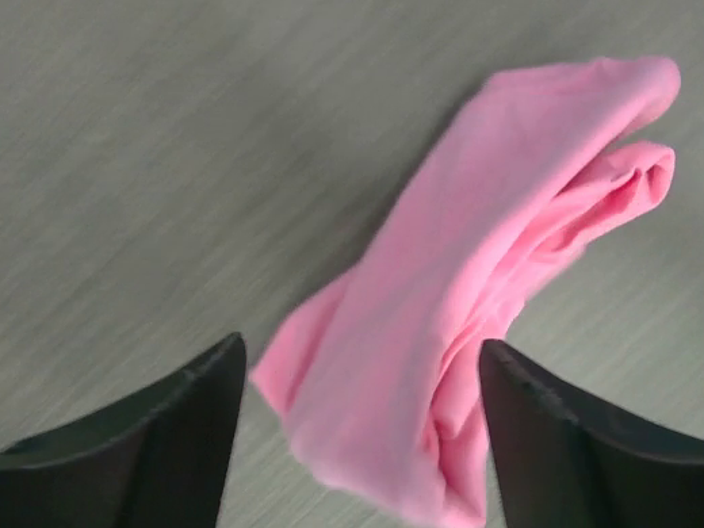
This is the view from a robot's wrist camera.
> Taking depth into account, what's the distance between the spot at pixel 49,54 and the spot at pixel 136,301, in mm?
143 millimetres
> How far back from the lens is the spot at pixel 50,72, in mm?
302 millimetres
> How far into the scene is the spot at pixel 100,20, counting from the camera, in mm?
300 millimetres
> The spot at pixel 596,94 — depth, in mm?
269 millimetres
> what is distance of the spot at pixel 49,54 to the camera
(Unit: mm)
301 millimetres
